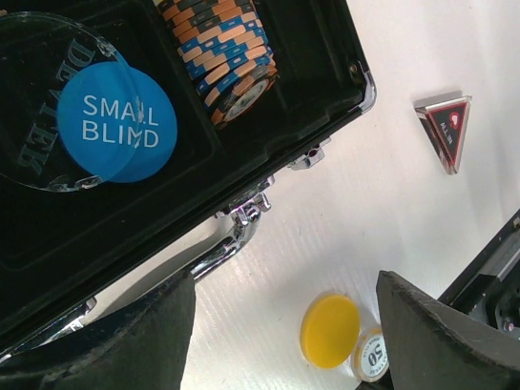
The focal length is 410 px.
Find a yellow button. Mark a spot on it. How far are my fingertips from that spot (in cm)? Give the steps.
Where the fingertips would meet: pixel (286, 279), depth ≈ 14.9 cm
Yellow button: pixel (328, 334), depth ≈ 27.2 cm
Ahead = object depth − fingertip depth = 27.2 − 14.9 = 12.3 cm
Right of the fingertips ≈ 2.7 cm
Down from the fingertips ≈ 5.1 cm
Distance = √(ahead² + right² + down²) = √(12.3² + 2.7² + 5.1²) = 13.6 cm
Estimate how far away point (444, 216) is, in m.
0.354
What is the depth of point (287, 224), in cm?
25.0
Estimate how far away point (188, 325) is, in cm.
13.9
